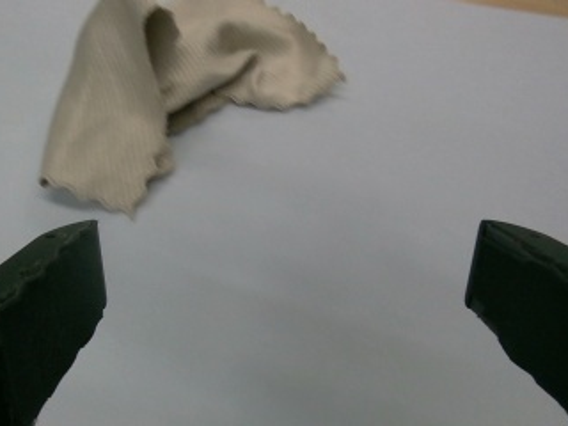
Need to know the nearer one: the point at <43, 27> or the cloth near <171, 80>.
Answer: the cloth near <171, 80>
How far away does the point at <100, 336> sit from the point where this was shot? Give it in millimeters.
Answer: ~152 mm
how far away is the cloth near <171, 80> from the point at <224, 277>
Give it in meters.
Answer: ~0.129 m
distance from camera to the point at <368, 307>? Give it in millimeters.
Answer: ~168 mm
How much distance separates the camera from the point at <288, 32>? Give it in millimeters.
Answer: ~266 mm
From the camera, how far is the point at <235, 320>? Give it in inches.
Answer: ~6.4 in
